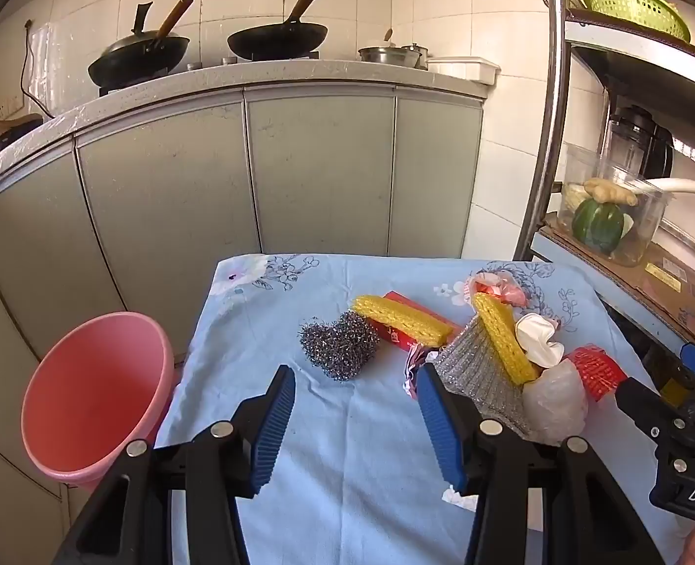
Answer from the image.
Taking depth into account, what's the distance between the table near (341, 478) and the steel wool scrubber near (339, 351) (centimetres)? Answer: 9.7 cm
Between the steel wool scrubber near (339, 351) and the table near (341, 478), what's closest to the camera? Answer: the table
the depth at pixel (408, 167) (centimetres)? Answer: 82.9 cm
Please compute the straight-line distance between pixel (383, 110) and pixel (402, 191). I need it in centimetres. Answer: 25.3 cm
